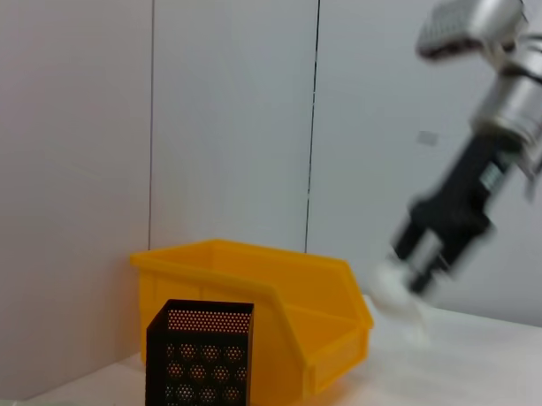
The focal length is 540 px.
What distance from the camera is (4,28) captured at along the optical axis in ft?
1.43

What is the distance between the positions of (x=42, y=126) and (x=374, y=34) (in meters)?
0.58

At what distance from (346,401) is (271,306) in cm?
13.7

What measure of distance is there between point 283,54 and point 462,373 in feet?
1.69

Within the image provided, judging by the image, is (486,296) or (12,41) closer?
(12,41)

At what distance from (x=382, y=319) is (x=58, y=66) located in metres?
0.53

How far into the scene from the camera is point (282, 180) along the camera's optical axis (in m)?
0.87

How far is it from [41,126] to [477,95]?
2.036 ft

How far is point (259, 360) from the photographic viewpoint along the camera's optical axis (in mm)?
476

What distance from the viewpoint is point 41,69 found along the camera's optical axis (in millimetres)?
467

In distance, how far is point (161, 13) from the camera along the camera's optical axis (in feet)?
1.95

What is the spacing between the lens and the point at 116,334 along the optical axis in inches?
22.80

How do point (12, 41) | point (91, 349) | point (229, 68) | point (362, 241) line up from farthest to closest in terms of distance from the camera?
point (362, 241)
point (229, 68)
point (91, 349)
point (12, 41)

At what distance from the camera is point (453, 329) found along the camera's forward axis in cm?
74.2

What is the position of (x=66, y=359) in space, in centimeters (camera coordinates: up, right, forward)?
(-15.1, -19.7, 52.3)

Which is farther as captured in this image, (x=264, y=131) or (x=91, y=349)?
(x=264, y=131)

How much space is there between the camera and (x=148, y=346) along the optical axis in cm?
38.5

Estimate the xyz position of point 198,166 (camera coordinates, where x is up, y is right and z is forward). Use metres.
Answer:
(0.046, -0.091, 0.677)

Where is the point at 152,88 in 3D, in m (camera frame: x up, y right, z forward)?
(0.125, -0.130, 0.592)

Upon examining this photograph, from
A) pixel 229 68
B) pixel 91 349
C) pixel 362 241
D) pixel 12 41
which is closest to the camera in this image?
pixel 12 41

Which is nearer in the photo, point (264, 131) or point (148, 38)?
point (148, 38)

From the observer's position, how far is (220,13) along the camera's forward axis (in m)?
0.69

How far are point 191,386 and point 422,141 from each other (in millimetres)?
601
